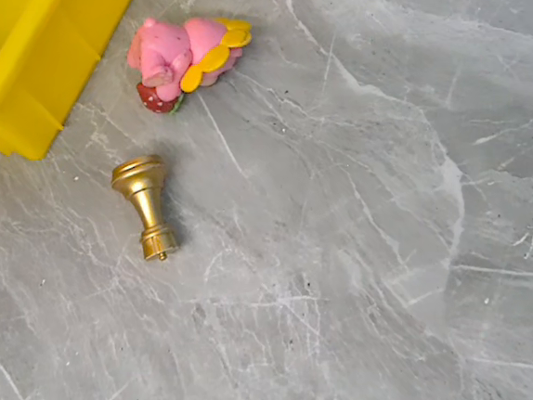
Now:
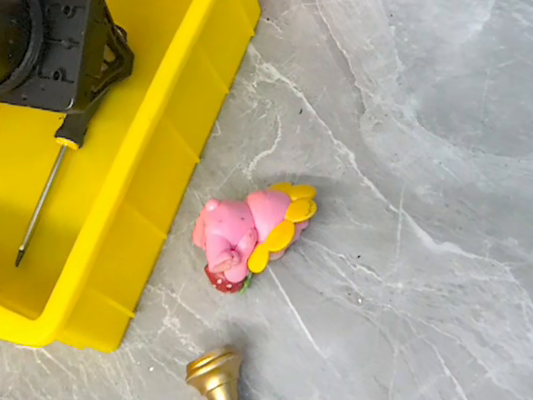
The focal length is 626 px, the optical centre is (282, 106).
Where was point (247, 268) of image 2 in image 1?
[179, 87]
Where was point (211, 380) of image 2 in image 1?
[135, 183]
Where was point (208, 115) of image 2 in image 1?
out of view
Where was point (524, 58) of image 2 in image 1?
out of view
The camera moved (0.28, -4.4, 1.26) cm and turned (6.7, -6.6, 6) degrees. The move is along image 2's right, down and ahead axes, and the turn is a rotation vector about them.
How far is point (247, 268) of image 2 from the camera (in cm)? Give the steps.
Same point in image 1: (179, 87)
Lens distortion: small, but non-square pixels can throw off triangulation
Estimated depth ~ 31.6 cm
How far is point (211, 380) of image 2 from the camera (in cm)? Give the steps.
Same point in image 1: (135, 183)
Lens distortion: small, but non-square pixels can throw off triangulation
Estimated depth ~ 29.6 cm
